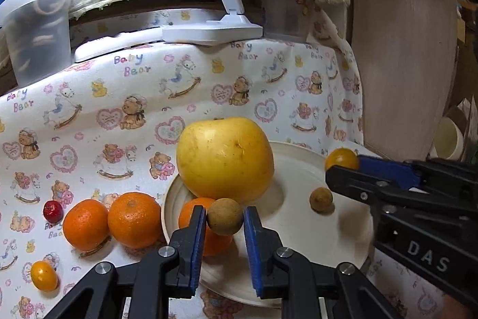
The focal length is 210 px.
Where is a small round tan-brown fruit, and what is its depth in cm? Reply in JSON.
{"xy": [224, 215], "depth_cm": 11.6}
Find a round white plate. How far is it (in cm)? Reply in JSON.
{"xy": [338, 237], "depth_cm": 16.4}
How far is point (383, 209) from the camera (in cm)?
6.7
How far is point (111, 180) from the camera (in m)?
0.22
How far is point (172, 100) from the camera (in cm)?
22.2
